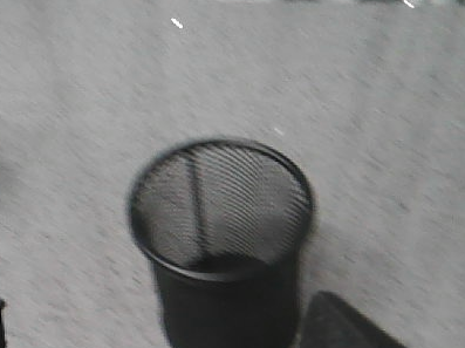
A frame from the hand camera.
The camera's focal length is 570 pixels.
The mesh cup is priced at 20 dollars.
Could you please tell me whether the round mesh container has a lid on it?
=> No, the mesh container is open at the top.
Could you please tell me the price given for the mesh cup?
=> The mesh cup is priced at 20 dollars.
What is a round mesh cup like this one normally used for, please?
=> Holding pens and pencils.
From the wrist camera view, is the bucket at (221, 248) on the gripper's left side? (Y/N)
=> N.
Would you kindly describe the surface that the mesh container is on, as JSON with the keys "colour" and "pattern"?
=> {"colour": "grey", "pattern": "speckled"}
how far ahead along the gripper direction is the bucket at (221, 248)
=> Approx. 21.3 centimetres.
